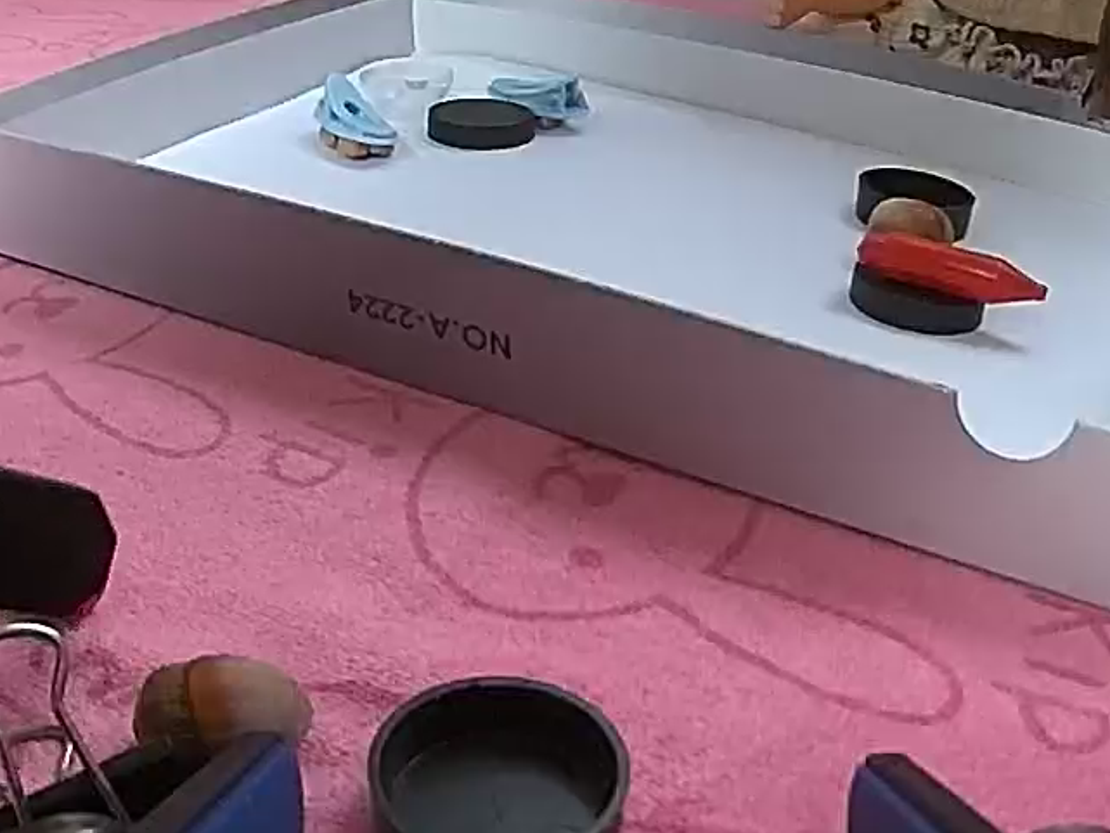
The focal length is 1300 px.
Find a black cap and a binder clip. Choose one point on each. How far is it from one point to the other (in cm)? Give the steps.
Black cap: at (496, 788), depth: about 16.0 cm
Binder clip: at (33, 724), depth: about 17.4 cm
Offset in the image plane: about 6.9 cm
Depth offset = 17.4 - 16.0 = 1.4 cm
Straight-line distance = sqrt(offset in the image plane^2 + depth offset^2) = sqrt(6.9^2 + 1.4^2) = 7.0 cm
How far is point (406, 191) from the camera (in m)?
0.354
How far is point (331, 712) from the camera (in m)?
0.183
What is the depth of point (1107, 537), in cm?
20.6
